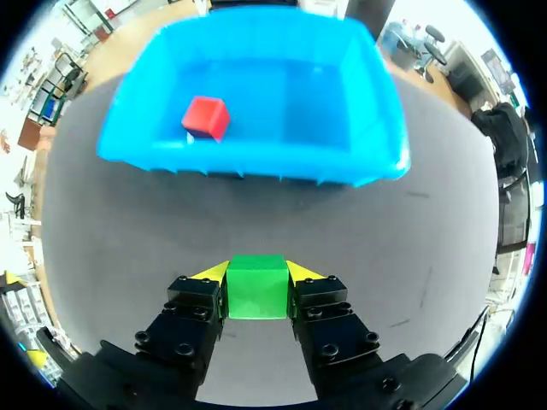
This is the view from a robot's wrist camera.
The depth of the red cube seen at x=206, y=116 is 135mm.
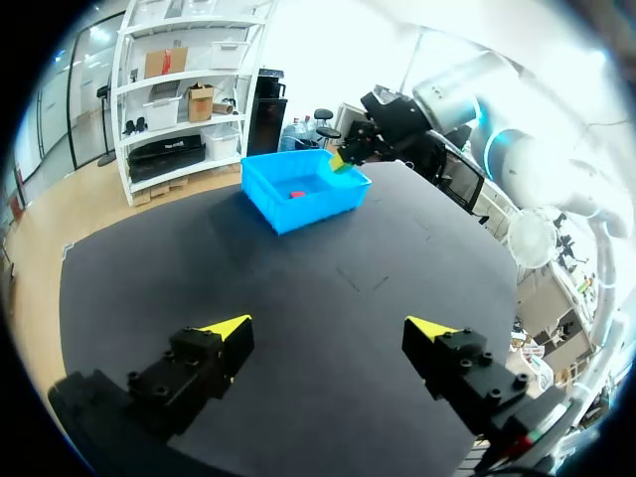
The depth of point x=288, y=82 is 1726mm.
